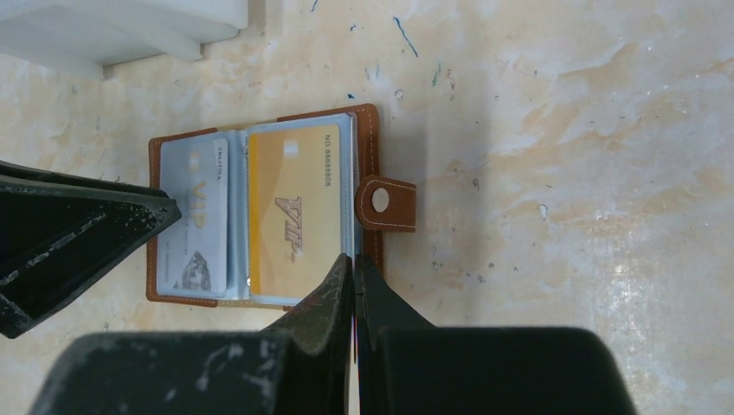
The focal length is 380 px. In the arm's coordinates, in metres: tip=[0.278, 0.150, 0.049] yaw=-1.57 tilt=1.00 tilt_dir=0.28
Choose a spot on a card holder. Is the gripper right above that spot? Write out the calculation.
Card holder: pixel (383, 194)
Spot straight below the gripper: (388, 256)
Gap right in the image ≈ 0.007 m
Gap up in the image ≈ 0.028 m
Image right, in the arm's axes = (cos(yaw), sin(yaw)) = (cos(-1.57), sin(-1.57)) = (0.001, -1.000)
Image up, in the arm's axes = (-sin(yaw), cos(yaw)) = (1.000, 0.001)
Move = gap right × image right + gap up × image up = 0.007 × (0.001, -1.000) + 0.028 × (1.000, 0.001) = (0.028, -0.007) m
New position = tip + move = (0.278, 0.150) + (0.028, -0.007) = (0.306, 0.143) m
Length of the move = √(0.028² + (-0.007)²) = 0.029 m
Lined up (within 0.02 m)? 0.029 ≥ 0.02, so no
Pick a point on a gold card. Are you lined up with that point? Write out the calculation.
Gold card: pixel (294, 203)
Spot straight below the gripper: (388, 256)
Gap right in the image ≈ -0.043 m
Gap up in the image ≈ 0.026 m
Image right, in the arm's axes = (cos(yaw), sin(yaw)) = (cos(-1.57), sin(-1.57)) = (0.001, -1.000)
Image up, in the arm's axes = (-sin(yaw), cos(yaw)) = (1.000, 0.001)
Move = gap right × image right + gap up × image up = -0.043 × (0.001, -1.000) + 0.026 × (1.000, 0.001) = (0.026, 0.043) m
New position = tip + move = (0.278, 0.150) + (0.026, 0.043) = (0.304, 0.193) m
Length of the move = √(0.026² + 0.043²) = 0.050 m
Lined up (within 0.02 m)? 0.050 ≥ 0.02, so no
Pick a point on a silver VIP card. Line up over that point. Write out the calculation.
Silver VIP card: pixel (195, 176)
Spot straight below the gripper: (388, 256)
Gap right in the image ≈ -0.111 m
Gap up in the image ≈ 0.043 m
Image right, in the arm's axes = (cos(yaw), sin(yaw)) = (cos(-1.57), sin(-1.57)) = (0.001, -1.000)
Image up, in the arm's axes = (-sin(yaw), cos(yaw)) = (1.000, 0.001)
Move = gap right × image right + gap up × image up = -0.111 × (0.001, -1.000) + 0.043 × (1.000, 0.001) = (0.043, 0.111) m
New position = tip + move = (0.278, 0.150) + (0.043, 0.111) = (0.321, 0.261) m
Length of the move = √(0.043² + 0.111²) = 0.119 m
Lined up before the move (within 0.02 m)? 0.119 ≥ 0.02, so no
